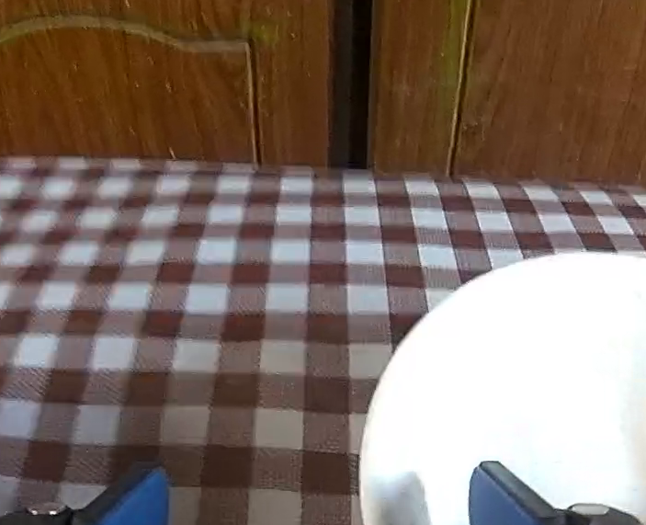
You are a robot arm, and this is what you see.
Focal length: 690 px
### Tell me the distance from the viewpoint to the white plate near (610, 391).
It's about 18.3 cm away.

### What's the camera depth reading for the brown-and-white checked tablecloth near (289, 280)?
Maybe 27.1 cm.

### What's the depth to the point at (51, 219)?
I'd say 30.4 cm.

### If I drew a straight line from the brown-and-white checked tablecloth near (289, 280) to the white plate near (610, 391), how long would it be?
I'd say 13.4 cm.

